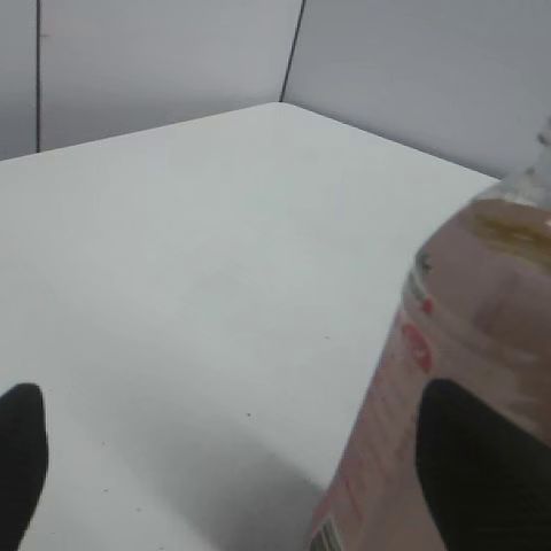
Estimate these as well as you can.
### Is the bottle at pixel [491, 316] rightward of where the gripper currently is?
yes

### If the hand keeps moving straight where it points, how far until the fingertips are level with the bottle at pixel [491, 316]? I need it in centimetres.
2 cm

